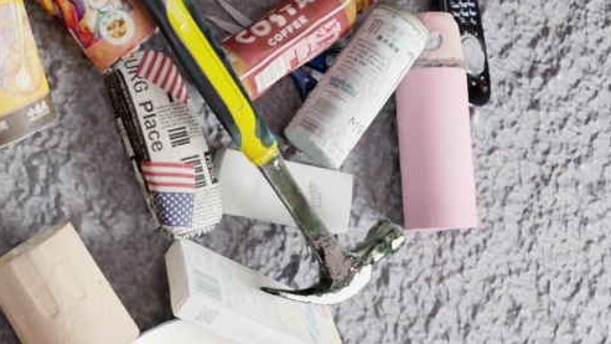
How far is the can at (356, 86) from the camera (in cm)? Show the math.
Edges: (409, 12), (306, 155)
Actual span across the view ≈ 15.5 cm
Apparent span = √((409 − 306)² + (155 − 12)²) = 176 px
Focal length ≈ 1140 px
Depth = focal length × actual span ÷ apparent span = 1140 × 15.5 ÷ 176 = 100.4 cm
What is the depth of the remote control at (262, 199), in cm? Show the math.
Edges: (217, 179), (352, 205)
Actual span across the view ≈ 12.1 cm
Apparent span = √((352 − 217)² + (205 − 179)²) = 137 px
Depth = focal length × actual span ÷ apparent span = 1140 × 12.1 ÷ 137 = 100.7 cm
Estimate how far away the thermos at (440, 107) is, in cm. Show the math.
Edges: (425, 12), (442, 230)
Actual span across the view ≈ 20.1 cm
Apparent span = √((442 − 425)² + (230 − 12)²) = 219 px
Depth = focal length × actual span ÷ apparent span = 1140 × 20.1 ÷ 219 = 104.6 cm
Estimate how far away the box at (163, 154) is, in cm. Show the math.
Edges: (132, 54), (200, 235)
Actual span across the view ≈ 16.2 cm
Apparent span = √((200 − 132)² + (235 − 54)²) = 193 px
Depth = focal length × actual span ÷ apparent span = 1140 × 16.2 ÷ 193 = 95.7 cm
